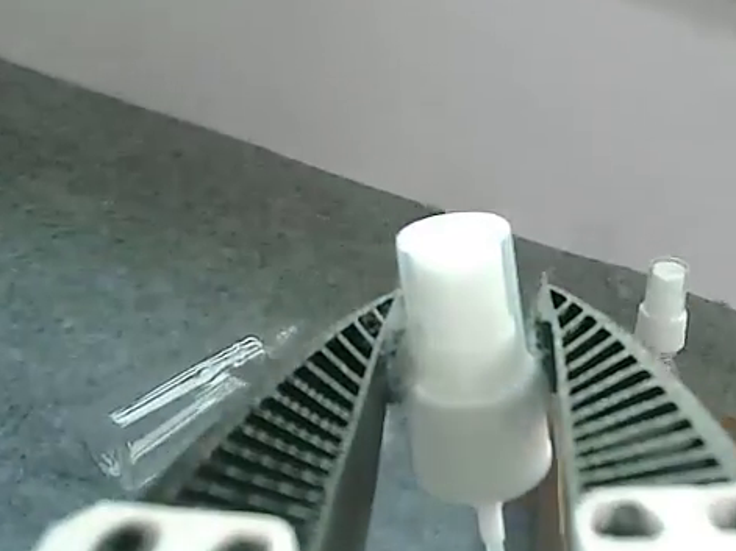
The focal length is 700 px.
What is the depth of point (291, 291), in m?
0.438
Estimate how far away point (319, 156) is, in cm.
53.9
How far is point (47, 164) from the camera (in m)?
0.470
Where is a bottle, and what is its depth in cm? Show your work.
Location: (661, 317)
Edge pixels: (638, 310), (687, 318)
Size in pixels = sqrt((687 - 638)**2 + (318 - 310)**2) = 50 px
Physical size ~ 2.3 cm
Distance = focal length * physical size / size in pixels = 700 * 2.3 / 50 = 32.2 cm
